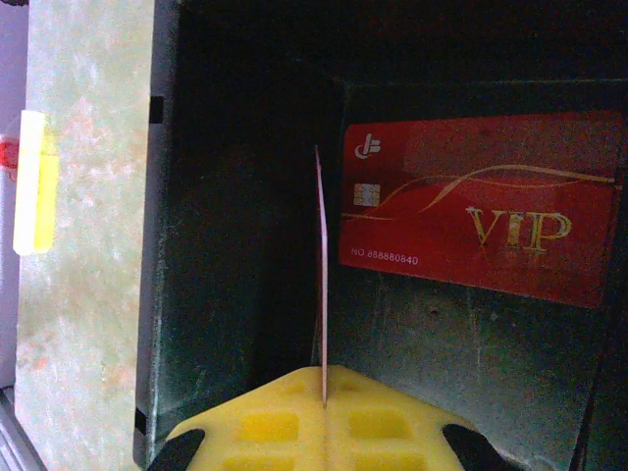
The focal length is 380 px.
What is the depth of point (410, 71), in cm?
12.7
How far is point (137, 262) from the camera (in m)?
0.26
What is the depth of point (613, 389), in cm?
10.4
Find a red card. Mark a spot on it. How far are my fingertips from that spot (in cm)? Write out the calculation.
Where the fingertips would meet: at (323, 385), depth ≈ 9.3 cm
Red card: at (482, 206), depth ≈ 12.1 cm
Forward = object depth − fingertip depth = 12.1 − 9.3 = 2.8 cm
Right of the fingertips ≈ 5.1 cm
Down from the fingertips ≈ -4.6 cm
Distance = √(forward² + right² + down²) = √(2.8² + 5.1² + (-4.6)²) = 7.4 cm
